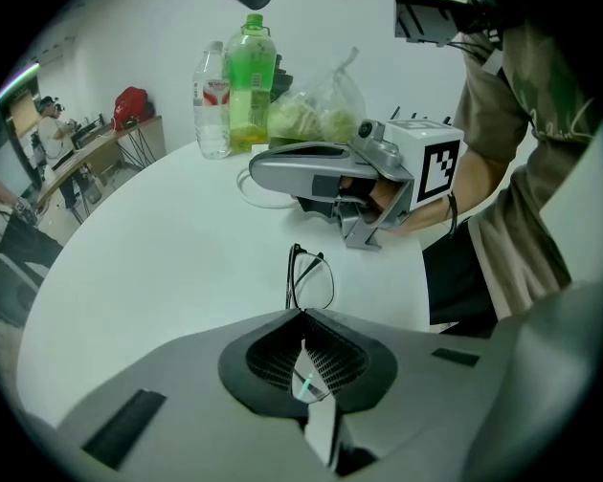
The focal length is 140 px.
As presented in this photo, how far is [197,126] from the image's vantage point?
0.664 ft

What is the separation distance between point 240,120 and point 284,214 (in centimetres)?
24.8

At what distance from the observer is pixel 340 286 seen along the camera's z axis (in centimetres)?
16.1

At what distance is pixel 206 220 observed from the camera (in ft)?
0.55

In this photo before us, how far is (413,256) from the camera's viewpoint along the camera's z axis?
22.1 centimetres

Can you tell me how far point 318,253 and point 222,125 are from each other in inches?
11.90

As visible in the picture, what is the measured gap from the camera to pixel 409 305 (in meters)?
0.16

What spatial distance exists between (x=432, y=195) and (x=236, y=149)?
36.8 cm

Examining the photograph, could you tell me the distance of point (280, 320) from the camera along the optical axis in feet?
0.29

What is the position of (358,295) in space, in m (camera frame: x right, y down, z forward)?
(0.067, 0.065, 0.158)

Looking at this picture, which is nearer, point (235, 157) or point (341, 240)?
point (341, 240)

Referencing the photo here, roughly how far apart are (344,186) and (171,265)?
192 mm

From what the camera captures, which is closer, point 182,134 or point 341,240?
point 341,240

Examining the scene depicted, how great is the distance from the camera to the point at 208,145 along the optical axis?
231 mm

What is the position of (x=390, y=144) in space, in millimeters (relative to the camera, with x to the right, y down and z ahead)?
(78, -84, 101)

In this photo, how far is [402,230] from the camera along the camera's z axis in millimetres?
153

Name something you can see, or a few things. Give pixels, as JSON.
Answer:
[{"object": "clear bottle", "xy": [212, 101]}, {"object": "green bottle", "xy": [251, 82]}]
